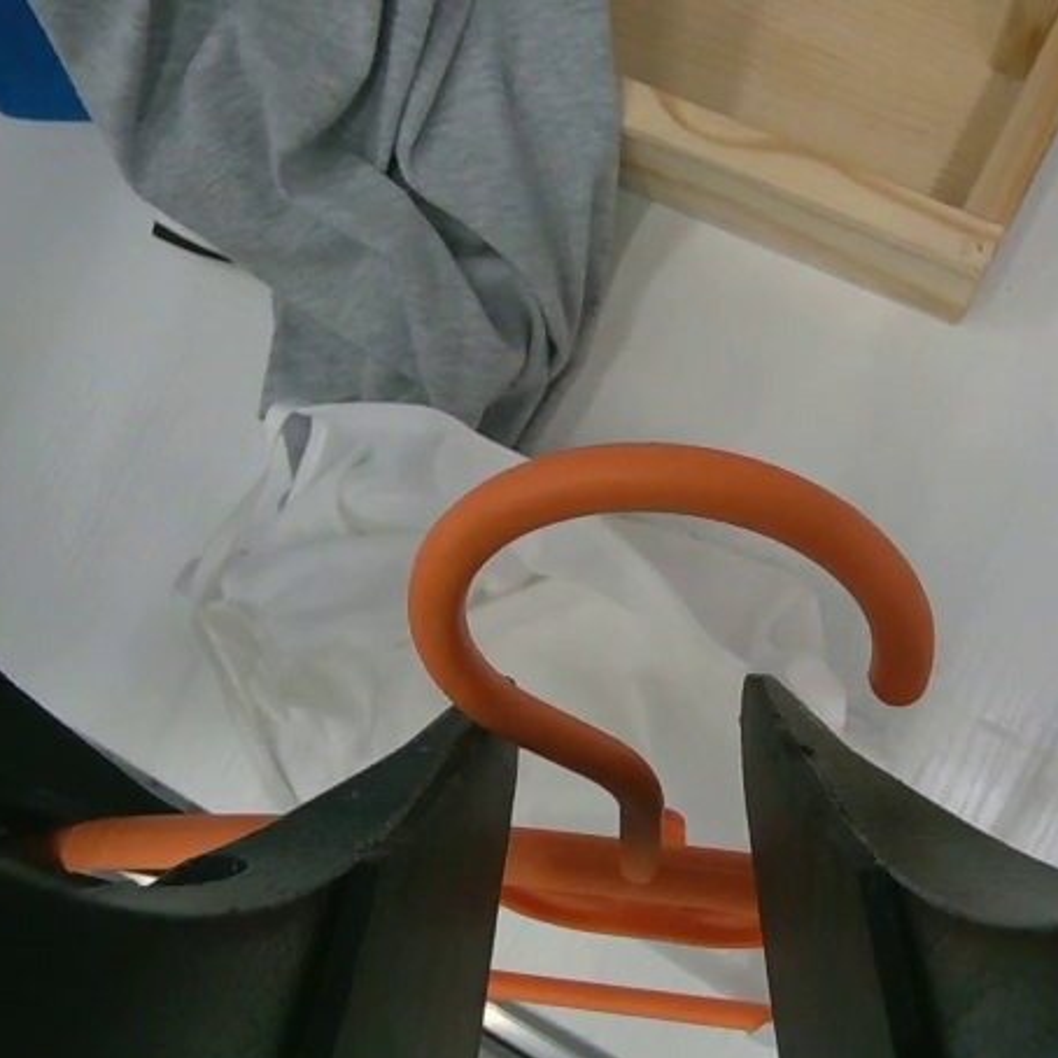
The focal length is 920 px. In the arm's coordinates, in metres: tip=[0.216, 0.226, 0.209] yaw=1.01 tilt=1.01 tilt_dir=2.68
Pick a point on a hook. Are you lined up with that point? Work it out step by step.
Hook: at (709, 483)
Spot straight below the gripper: (710, 689)
Error right in the image ≈ 0.019 m
Error up in the image ≈ 0.019 m
Image right, in the arm's axes = (cos(yaw), sin(yaw)) = (cos(1.01), sin(1.01)) = (0.532, 0.847)
Image up, in the arm's axes = (-sin(yaw), cos(yaw)) = (-0.847, 0.532)
Move = error right × image right + error up × image up = 0.019 × (0.532, 0.847) + 0.019 × (-0.847, 0.532) = (-0.006, 0.026) m
Target = tip + move = (0.216, 0.226) + (-0.006, 0.026) = (0.210, 0.252) m
Distance to move = √((-0.006)² + 0.026²) = 0.027 m
Lined up (within 0.02 m)? 0.027 ≥ 0.02, so no
